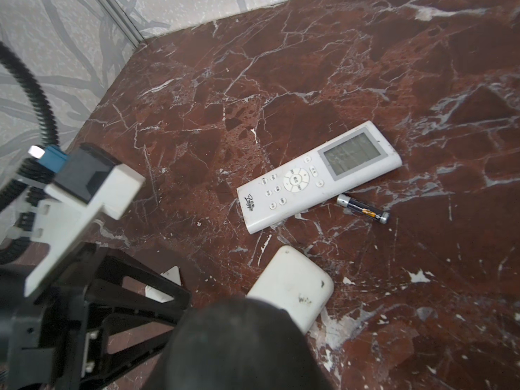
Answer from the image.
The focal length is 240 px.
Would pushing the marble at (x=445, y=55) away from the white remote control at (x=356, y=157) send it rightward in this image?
yes

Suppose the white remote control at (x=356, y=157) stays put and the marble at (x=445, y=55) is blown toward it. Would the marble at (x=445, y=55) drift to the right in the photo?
no

